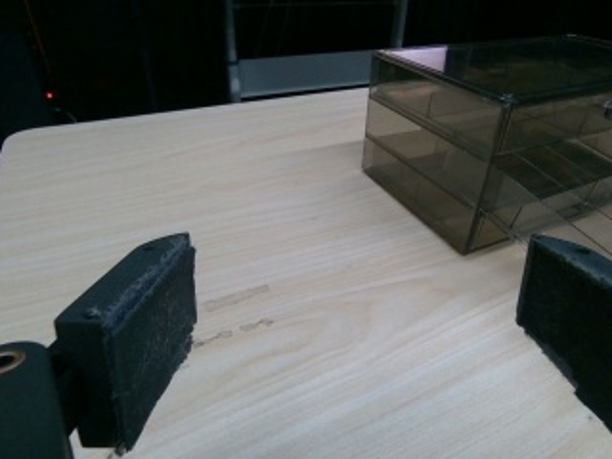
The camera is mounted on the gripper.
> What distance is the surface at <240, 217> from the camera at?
The surface at <240, 217> has a depth from the camera of 31.8 centimetres.
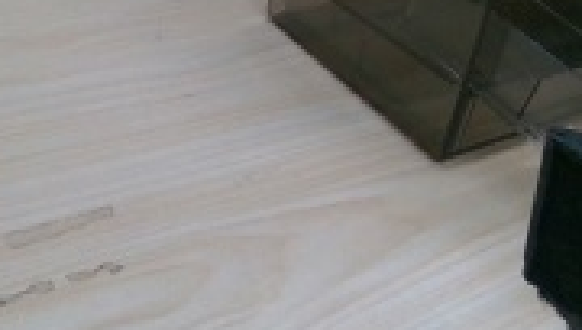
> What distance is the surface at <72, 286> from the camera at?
The surface at <72, 286> has a depth from the camera of 22.7 centimetres.
